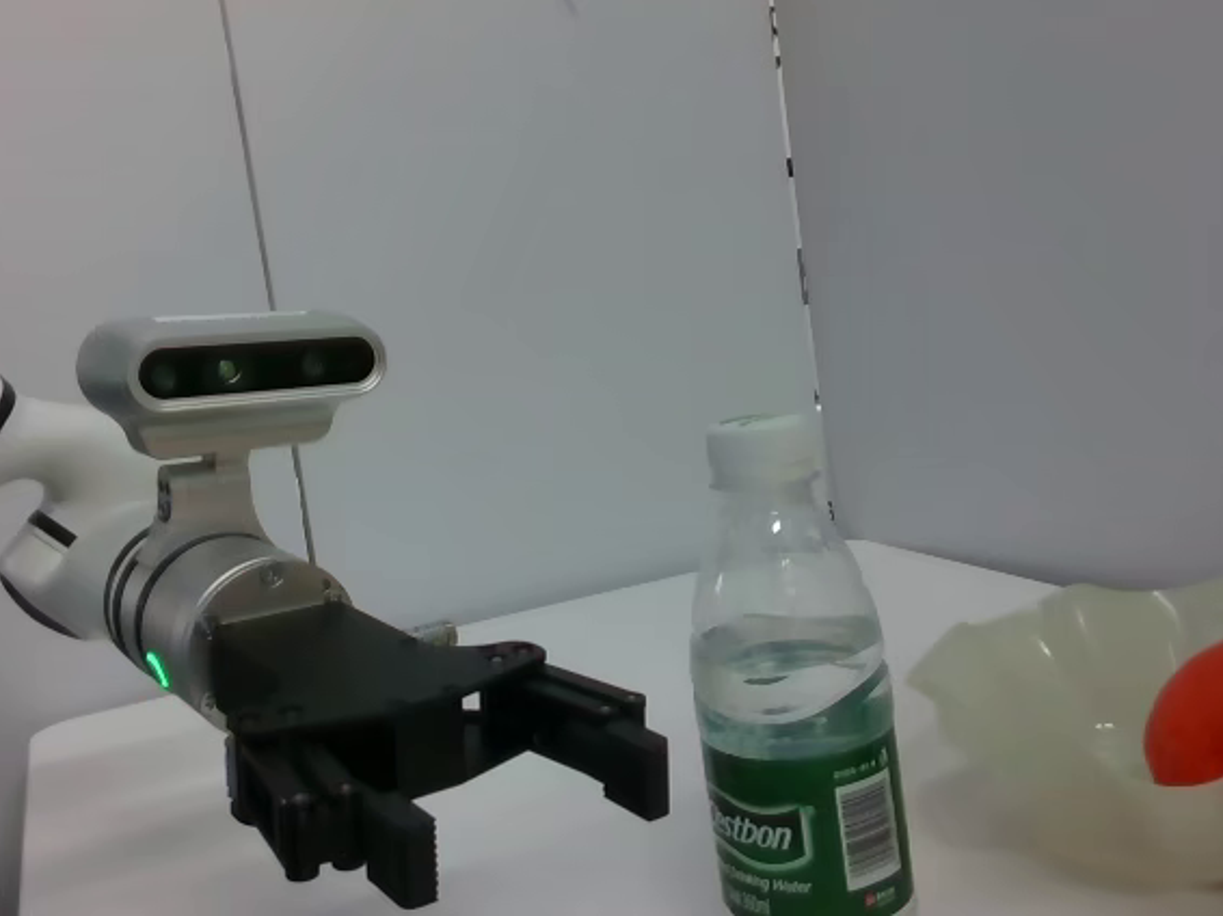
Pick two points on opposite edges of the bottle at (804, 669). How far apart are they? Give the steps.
Physical span: about 5.8 cm
Edges: (692, 683), (885, 660)
Span in the image = sqrt((885 - 692)^2 + (683 - 660)^2) = 194 px
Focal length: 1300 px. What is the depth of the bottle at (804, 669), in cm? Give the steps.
Depth = focal length * physical span / span in the image = 1300 * 5.8 / 194 = 38.9 cm
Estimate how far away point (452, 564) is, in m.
0.917
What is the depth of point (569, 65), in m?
0.929
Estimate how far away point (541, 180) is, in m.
0.926
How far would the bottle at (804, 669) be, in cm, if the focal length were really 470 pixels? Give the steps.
Depth = focal length * physical span / span in the image = 470 * 5.8 / 194 = 14.1 cm
